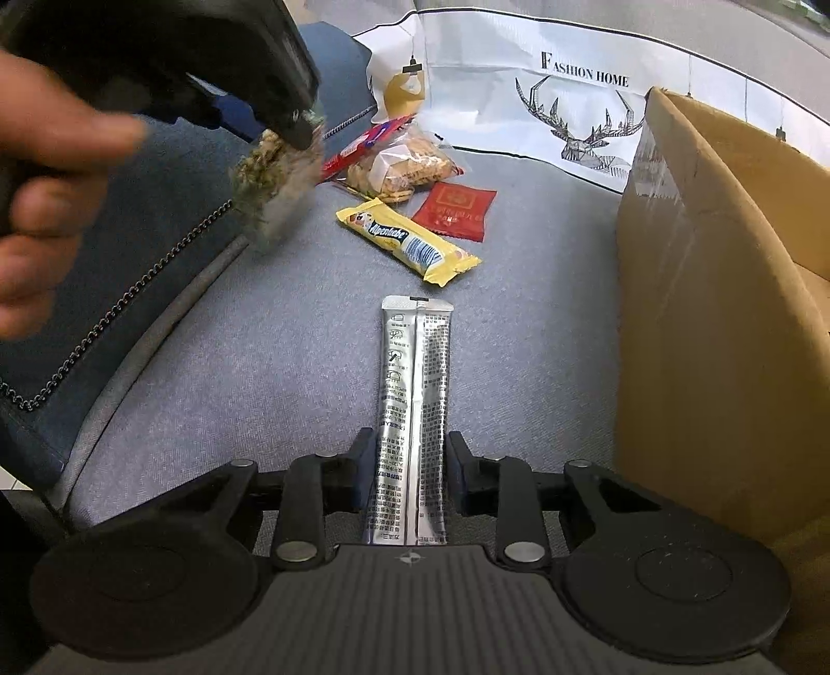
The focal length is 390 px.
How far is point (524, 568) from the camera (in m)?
0.054
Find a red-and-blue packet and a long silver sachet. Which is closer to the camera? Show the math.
Red-and-blue packet: pixel (362, 145), depth ~ 29.2 cm
Long silver sachet: pixel (415, 374), depth ~ 16.3 cm
Depths: 16.3 < 29.2
Closer: long silver sachet
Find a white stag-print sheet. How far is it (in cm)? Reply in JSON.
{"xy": [570, 104], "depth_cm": 41.4}
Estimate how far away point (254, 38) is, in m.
0.089
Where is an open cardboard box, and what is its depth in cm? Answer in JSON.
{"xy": [700, 286], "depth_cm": 10.8}
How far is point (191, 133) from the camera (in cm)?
21.0
